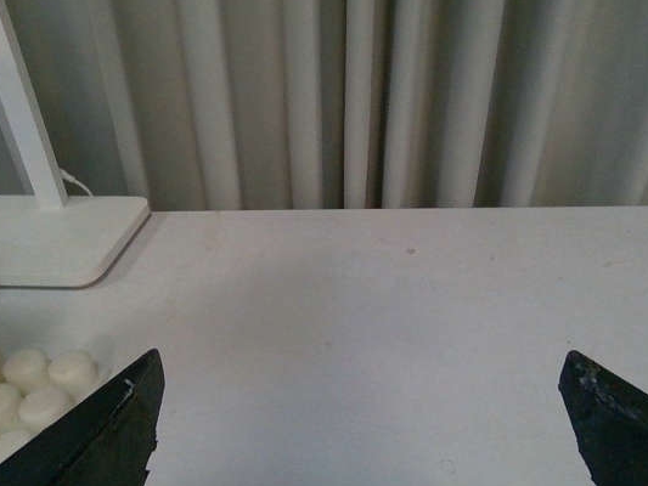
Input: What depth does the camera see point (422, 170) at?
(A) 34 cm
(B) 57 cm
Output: B
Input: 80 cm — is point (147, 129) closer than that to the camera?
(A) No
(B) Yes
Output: B
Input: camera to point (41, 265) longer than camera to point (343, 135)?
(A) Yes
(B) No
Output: B
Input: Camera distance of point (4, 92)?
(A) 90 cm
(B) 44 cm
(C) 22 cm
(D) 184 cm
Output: B
